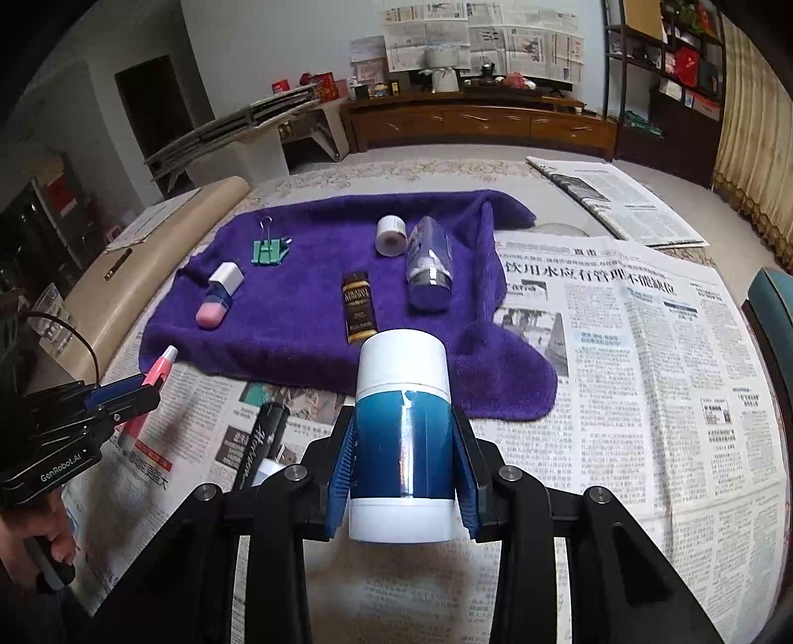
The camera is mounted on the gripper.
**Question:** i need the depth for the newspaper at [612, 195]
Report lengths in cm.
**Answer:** 33.3 cm.

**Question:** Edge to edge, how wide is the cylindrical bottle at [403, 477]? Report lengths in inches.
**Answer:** 1.3 in.

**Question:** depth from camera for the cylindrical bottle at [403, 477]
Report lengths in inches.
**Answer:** 3.4 in.

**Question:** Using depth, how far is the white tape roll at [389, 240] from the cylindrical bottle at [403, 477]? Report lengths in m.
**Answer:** 0.228 m.

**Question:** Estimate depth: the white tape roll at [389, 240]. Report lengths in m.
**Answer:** 0.271 m.

